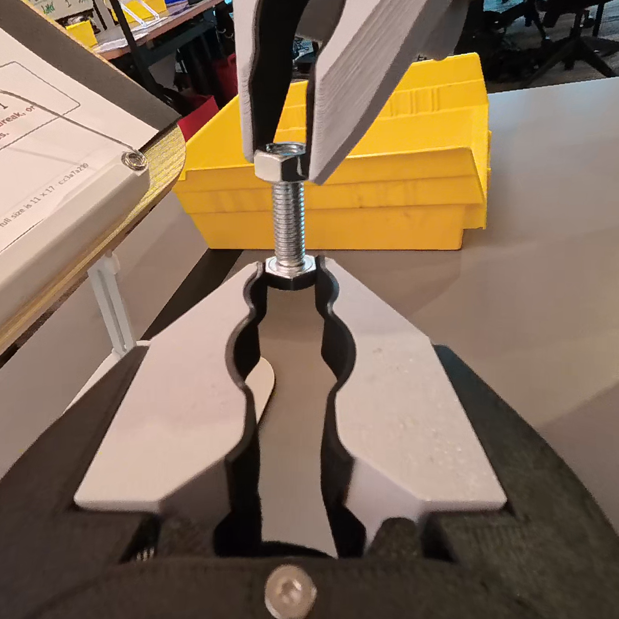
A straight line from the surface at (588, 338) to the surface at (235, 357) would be 10.9 in long.
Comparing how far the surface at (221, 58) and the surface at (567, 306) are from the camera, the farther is the surface at (221, 58).
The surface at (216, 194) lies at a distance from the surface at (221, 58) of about 132.7 in.
